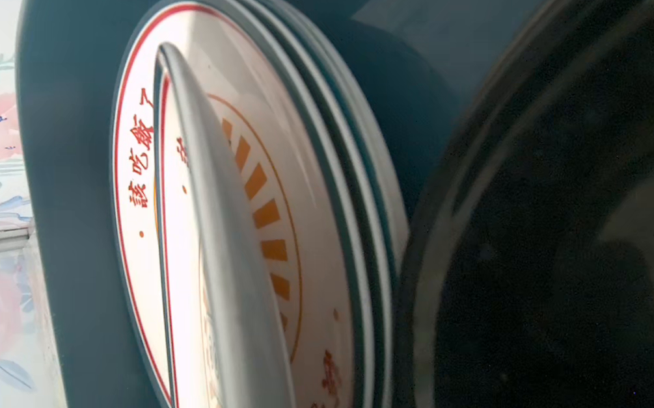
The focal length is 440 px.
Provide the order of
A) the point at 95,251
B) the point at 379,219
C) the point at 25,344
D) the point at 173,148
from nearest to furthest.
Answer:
the point at 379,219 < the point at 173,148 < the point at 95,251 < the point at 25,344

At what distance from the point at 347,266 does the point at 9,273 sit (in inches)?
33.38

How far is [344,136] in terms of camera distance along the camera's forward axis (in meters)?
0.10

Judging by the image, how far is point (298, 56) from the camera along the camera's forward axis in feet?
0.36

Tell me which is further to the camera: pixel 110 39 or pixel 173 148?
pixel 110 39

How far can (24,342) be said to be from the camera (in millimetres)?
706

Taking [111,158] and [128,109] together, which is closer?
[128,109]

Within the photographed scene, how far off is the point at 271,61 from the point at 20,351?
2.739 feet

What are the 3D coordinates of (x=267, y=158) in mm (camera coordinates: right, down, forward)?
(-19, -12, 128)

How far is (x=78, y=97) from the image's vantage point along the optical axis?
8.47 inches

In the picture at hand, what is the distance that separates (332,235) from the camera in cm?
10.9

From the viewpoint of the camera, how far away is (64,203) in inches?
8.59

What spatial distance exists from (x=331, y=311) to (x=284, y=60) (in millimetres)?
61

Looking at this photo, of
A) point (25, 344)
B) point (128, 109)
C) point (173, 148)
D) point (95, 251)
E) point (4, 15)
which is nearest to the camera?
point (173, 148)

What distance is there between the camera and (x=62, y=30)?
0.18 m

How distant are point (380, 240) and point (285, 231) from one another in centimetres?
3.5

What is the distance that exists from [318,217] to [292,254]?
0.02m

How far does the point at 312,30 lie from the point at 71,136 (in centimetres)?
16.9

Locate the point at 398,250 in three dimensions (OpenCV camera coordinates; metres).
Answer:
(0.015, 0.010, 0.103)

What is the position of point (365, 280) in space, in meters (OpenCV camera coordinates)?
(0.008, 0.017, 0.102)

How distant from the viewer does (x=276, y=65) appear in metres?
0.11

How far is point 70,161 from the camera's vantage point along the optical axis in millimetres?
221

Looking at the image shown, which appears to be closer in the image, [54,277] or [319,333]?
[319,333]
